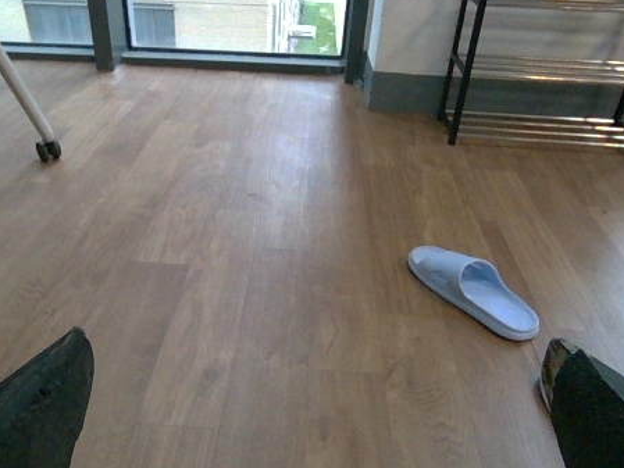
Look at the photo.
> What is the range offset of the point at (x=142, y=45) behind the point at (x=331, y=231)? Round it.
It's 107 cm farther away.
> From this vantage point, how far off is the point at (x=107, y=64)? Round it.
Estimated at 196 cm.
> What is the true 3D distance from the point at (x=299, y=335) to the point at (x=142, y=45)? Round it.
Approximately 174 cm.
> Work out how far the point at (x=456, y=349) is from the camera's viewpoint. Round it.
The point at (x=456, y=349) sits about 83 cm away.
